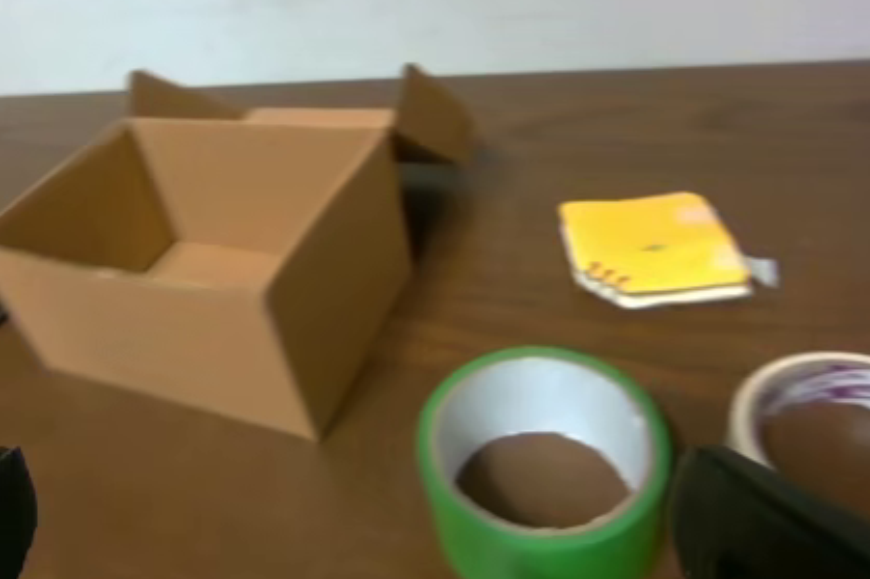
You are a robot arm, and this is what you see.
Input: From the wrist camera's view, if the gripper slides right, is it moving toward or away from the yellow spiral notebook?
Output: toward
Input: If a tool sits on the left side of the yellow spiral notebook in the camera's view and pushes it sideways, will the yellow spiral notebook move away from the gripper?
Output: yes
